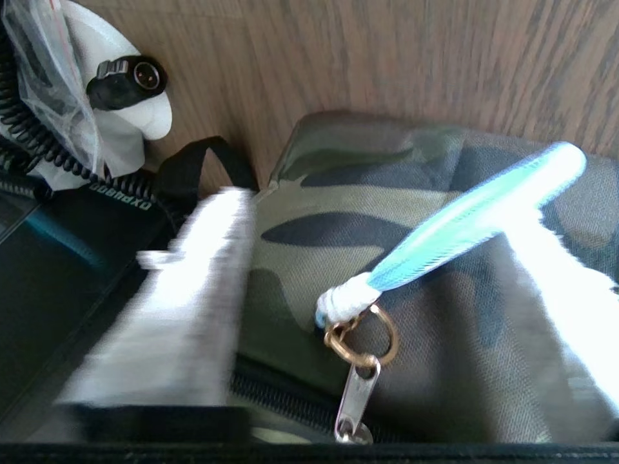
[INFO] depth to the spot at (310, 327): 16 centimetres
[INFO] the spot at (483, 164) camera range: 20 centimetres
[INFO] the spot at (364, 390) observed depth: 14 centimetres
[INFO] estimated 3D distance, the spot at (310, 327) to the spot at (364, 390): 3 centimetres
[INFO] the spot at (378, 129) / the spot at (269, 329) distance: 13 centimetres
